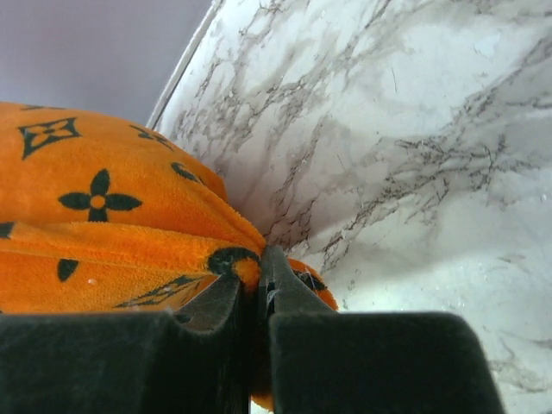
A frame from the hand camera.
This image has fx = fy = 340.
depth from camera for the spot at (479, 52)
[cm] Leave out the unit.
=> 21.3
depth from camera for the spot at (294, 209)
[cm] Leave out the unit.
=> 37.0
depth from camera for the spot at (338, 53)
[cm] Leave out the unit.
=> 30.8
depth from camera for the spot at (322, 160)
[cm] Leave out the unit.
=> 33.2
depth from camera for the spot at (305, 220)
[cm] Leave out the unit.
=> 35.6
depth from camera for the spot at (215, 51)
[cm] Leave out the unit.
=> 50.3
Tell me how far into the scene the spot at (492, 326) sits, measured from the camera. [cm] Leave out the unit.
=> 21.5
